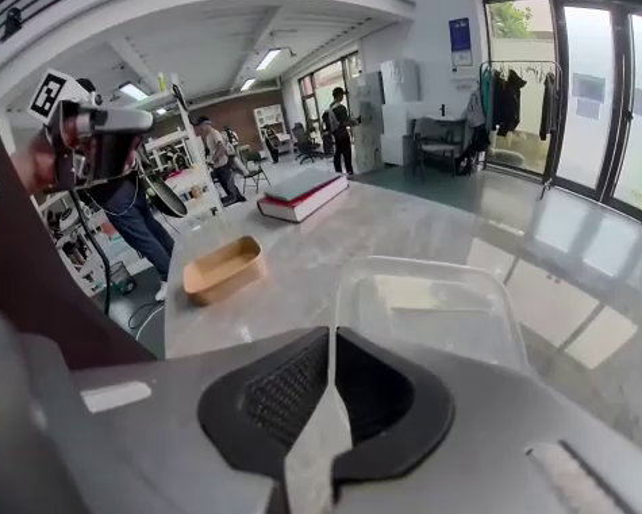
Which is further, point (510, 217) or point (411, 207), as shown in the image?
point (510, 217)

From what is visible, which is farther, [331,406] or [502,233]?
[502,233]

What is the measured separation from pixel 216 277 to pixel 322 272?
9.06 inches

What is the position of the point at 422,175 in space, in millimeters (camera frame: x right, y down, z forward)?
(1326, -1049, 2334)

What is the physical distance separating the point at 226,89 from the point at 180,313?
6329 mm

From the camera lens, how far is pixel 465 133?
209.0 centimetres

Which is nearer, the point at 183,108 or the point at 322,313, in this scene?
the point at 322,313

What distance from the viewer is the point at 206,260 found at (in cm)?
42.3

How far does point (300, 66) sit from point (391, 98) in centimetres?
320.5

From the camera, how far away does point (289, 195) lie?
0.551 m

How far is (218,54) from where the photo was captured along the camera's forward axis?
2453mm

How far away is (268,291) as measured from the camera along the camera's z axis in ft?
1.223

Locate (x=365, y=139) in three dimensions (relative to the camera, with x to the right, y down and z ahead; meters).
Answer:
(0.805, -2.130, 3.291)

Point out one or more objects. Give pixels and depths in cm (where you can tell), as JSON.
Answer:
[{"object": "tan oblong tray", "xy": [222, 269], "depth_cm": 43.7}, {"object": "clear plastic container", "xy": [431, 307]}]

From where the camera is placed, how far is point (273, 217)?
1.977 feet

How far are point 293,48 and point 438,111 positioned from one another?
3.315 metres

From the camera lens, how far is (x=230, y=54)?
2.601m

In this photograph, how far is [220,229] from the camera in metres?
0.610
